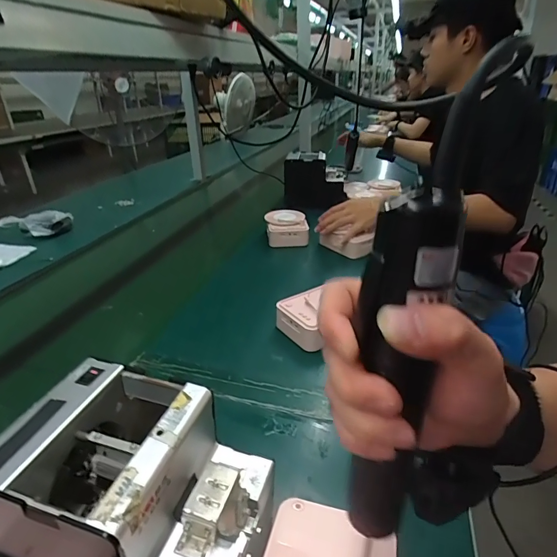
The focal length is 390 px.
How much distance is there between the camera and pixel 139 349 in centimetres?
83.1

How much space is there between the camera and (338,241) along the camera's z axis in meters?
0.900

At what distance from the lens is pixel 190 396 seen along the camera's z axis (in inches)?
12.35

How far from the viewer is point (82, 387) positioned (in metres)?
0.319

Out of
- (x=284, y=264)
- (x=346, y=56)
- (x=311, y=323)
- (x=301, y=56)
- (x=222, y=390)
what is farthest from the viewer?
(x=346, y=56)

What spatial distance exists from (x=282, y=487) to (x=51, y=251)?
36.23 inches

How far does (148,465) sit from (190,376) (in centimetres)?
28.5

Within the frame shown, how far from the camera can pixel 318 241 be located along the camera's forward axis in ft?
3.049

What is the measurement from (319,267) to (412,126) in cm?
180.4

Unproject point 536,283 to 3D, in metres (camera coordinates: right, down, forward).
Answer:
(0.766, 0.015, 1.165)

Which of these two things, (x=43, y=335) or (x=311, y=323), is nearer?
(x=311, y=323)

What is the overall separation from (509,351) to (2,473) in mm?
1262

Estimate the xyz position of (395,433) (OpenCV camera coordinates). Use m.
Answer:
(0.057, 0.075, 0.191)

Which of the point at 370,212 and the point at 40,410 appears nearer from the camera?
the point at 40,410

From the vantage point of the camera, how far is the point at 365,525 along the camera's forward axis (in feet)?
0.768

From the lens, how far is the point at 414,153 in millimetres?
1381

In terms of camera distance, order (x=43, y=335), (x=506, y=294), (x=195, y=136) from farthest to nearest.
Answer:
1. (x=195, y=136)
2. (x=506, y=294)
3. (x=43, y=335)

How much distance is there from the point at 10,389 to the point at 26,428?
344mm

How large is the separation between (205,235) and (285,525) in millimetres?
1045

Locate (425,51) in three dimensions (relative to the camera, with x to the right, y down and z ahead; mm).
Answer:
(366, -562, 974)

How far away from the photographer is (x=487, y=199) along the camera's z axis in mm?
808

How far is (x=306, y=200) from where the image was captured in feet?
4.193

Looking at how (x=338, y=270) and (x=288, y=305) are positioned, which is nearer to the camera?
(x=288, y=305)
